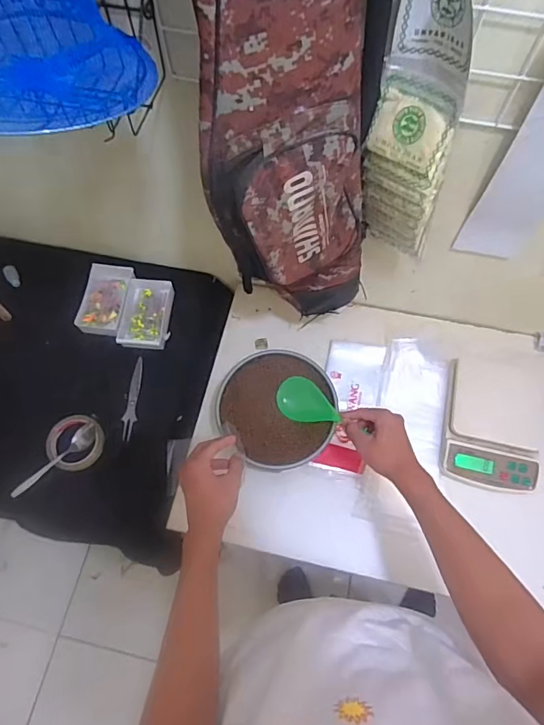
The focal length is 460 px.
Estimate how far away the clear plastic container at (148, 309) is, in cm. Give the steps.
Edge pixels: (150, 280), (141, 349)
Physical size across the view ≈ 13.8 cm
Apparent size = sqrt((150 - 141)^2 + (349 - 280)^2) = 70 px
Distance from the camera = focal length * physical size / apparent size = 460 * 13.8 / 70 = 90.7 cm
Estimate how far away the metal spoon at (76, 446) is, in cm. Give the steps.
Edge pixels: (14, 498), (94, 422)
Physical size across the view ≈ 19.0 cm
Apparent size = sqrt((94 - 14)^2 + (498 - 422)^2) = 110 px
Distance from the camera = focal length * physical size / apparent size = 460 * 19.0 / 110 = 79.5 cm
